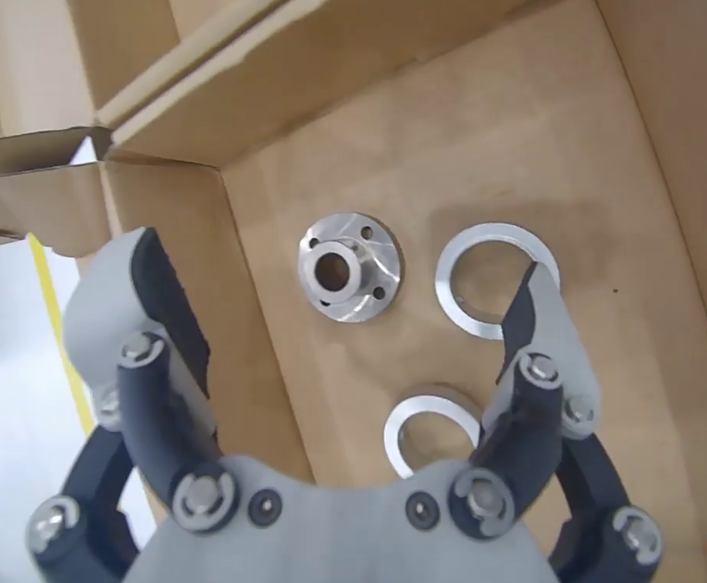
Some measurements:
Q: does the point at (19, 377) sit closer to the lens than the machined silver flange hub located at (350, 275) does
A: No.
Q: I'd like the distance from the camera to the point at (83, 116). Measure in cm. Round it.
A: Approximately 17 centimeters.
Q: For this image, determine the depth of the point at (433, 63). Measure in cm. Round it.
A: Approximately 15 centimeters.
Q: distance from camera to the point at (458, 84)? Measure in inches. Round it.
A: Approximately 6 inches.
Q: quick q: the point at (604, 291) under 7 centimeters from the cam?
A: No.
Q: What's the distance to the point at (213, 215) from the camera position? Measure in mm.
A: Approximately 206 millimeters.
